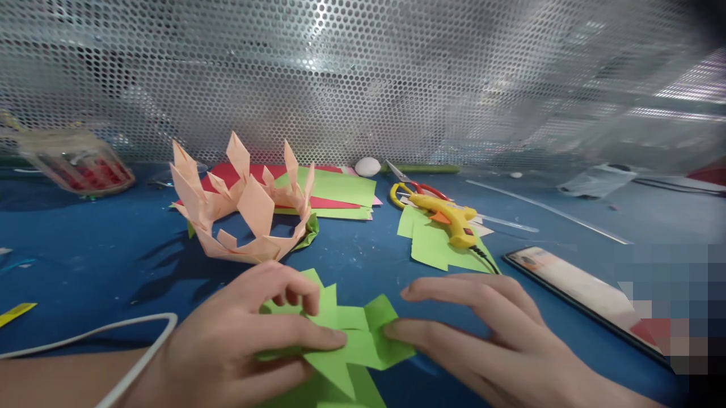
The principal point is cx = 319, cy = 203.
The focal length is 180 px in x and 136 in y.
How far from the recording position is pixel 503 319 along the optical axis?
3.55 inches

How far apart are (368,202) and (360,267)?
6.35 inches

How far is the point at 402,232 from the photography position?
0.270m

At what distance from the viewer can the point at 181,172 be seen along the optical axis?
17.8cm

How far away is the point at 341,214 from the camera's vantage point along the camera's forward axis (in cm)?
29.0

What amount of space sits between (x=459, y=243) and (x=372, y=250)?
0.122 m

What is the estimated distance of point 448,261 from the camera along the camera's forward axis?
227 mm

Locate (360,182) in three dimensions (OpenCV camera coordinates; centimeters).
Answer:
(9.3, -6.3, 41.2)

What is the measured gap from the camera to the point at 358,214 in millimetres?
294

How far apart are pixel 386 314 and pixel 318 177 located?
0.346 meters

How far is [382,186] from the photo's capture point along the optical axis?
399 mm

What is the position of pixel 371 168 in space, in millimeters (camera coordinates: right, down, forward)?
(123, -107, 425)

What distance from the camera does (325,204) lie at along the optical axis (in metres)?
0.312

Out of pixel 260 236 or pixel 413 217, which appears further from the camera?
pixel 413 217

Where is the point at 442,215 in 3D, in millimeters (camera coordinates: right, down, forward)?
(197, 27, 289)

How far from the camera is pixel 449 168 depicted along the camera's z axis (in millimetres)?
511

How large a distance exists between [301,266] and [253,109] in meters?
0.386

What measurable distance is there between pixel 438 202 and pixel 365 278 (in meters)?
0.215

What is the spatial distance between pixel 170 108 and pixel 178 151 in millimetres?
290
